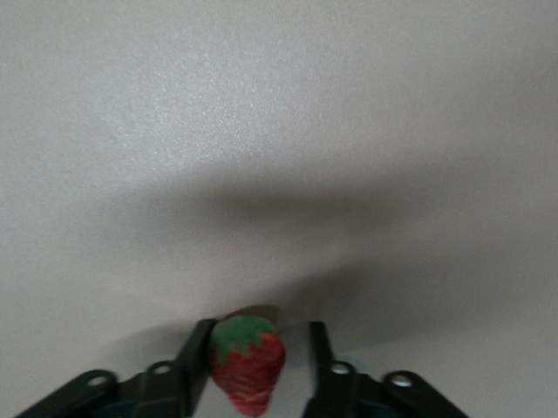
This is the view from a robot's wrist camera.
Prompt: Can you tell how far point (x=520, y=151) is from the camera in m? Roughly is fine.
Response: 0.15 m, roughly.

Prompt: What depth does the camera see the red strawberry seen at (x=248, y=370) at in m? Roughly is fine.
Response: Looks like 0.12 m.

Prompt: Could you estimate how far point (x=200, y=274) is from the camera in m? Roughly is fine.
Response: 0.15 m.

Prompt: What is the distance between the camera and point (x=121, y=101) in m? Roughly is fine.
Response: 0.13 m from the camera.

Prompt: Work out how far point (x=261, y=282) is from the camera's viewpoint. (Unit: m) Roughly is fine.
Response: 0.15 m, roughly.

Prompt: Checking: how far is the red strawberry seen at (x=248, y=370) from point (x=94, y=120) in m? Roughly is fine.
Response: roughly 0.11 m

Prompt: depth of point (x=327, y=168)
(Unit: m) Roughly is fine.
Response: 0.14 m or so.

